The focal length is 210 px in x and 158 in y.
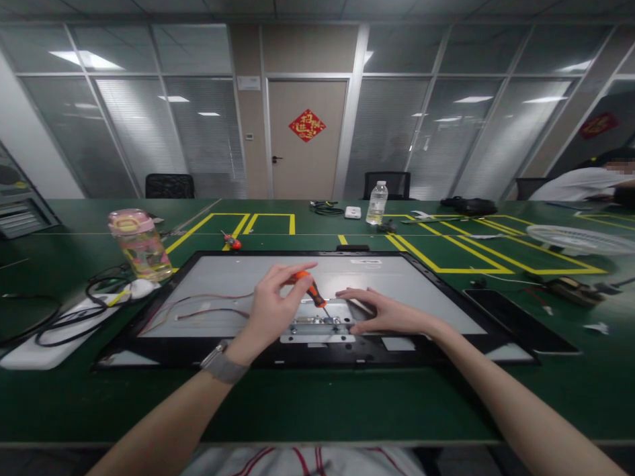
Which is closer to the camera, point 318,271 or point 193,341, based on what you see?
point 193,341

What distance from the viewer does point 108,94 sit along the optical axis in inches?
79.00

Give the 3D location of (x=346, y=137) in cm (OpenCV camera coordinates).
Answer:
(37.6, -179.1, 273.9)

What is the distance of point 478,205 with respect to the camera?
1110mm

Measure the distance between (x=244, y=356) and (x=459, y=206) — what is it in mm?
1249

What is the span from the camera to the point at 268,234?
749 mm

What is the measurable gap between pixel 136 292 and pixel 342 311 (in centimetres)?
40.9

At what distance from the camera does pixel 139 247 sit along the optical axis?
0.38m

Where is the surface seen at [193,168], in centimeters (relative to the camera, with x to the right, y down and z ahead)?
(-410.6, -304.4, 617.7)

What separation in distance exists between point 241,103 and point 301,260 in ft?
9.71

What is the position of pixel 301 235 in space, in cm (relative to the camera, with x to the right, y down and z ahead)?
(-6.1, -1.2, 75.8)

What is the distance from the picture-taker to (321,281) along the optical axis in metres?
0.49

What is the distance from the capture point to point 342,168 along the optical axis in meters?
3.06

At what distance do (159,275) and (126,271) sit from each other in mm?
109

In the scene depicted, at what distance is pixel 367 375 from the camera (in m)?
0.30

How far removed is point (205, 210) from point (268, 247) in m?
0.61

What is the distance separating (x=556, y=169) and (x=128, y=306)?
6555mm

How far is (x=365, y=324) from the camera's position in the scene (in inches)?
13.73

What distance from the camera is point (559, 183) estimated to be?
1.81 meters
